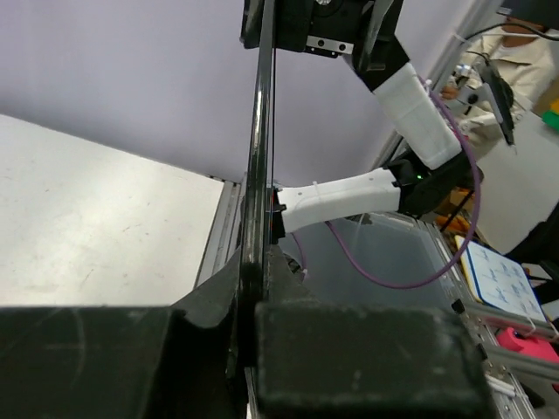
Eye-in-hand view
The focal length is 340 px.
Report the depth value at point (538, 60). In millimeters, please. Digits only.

1421

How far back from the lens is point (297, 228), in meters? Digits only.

0.564

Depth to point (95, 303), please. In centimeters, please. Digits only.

48.5

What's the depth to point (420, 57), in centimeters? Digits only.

67.2

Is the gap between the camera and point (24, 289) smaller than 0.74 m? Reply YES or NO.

YES.

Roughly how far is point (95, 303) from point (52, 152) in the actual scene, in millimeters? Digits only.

382

